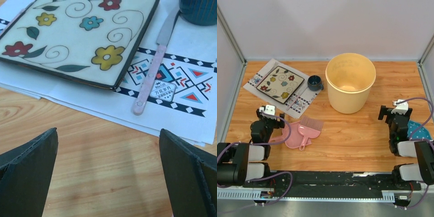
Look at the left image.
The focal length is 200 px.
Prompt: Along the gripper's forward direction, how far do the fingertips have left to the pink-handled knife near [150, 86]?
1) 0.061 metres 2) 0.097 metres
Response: 2

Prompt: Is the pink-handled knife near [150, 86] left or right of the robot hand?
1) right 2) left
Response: 1

